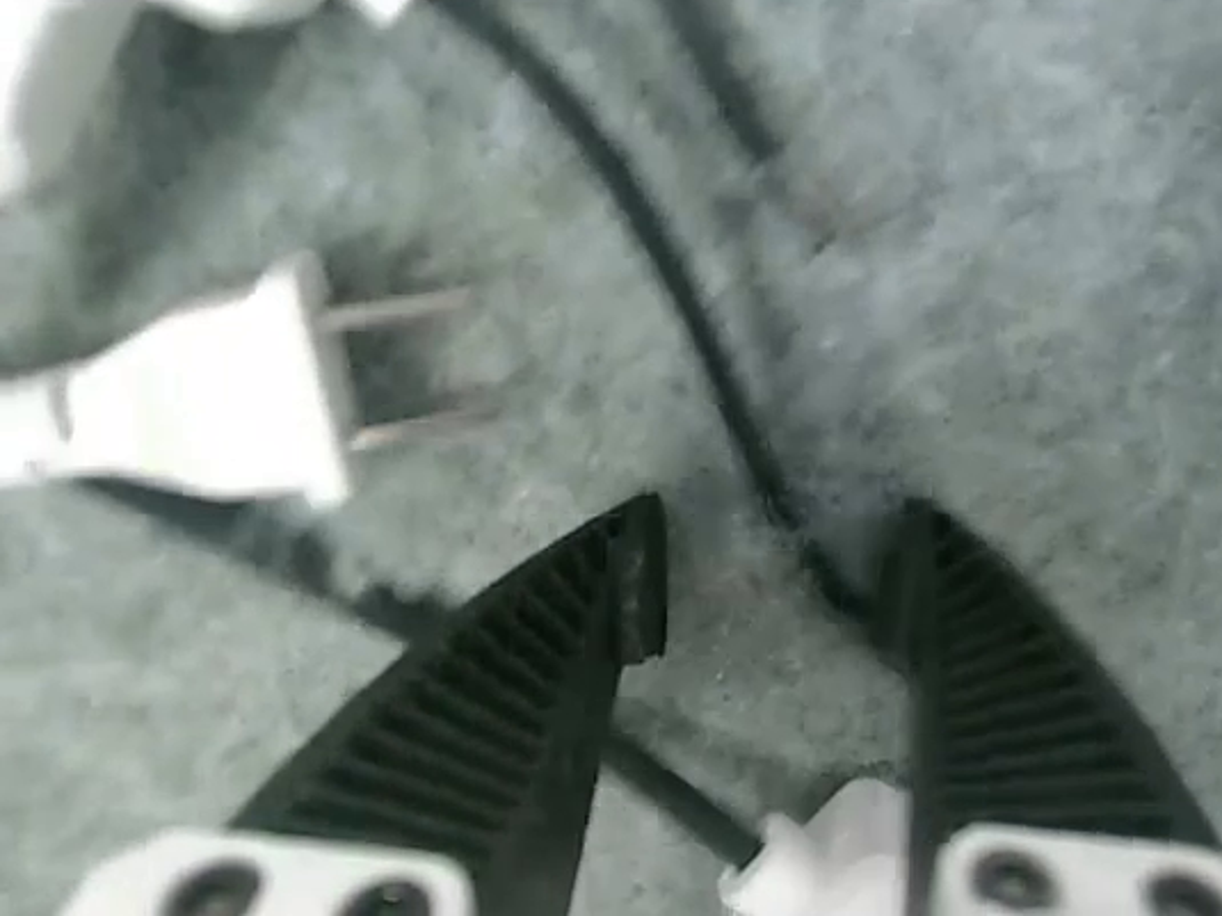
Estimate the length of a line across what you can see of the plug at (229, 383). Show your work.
Physical span ≈ 2.1 cm
Edge pixels: (221, 501), (236, 291)
Span in the image = sqrt((236 - 221)^2 + (501 - 291)^2) = 211 px
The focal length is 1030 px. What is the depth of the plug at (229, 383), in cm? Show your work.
Distance = focal length * physical span / span in the image = 1030 * 2.1 / 211 = 10.3 cm
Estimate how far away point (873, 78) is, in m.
0.108
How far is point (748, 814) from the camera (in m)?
0.134
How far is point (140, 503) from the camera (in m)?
0.112
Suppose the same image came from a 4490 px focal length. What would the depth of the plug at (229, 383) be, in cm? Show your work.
Distance = focal length * physical span / span in the image = 4490 * 2.1 / 211 = 44.7 cm
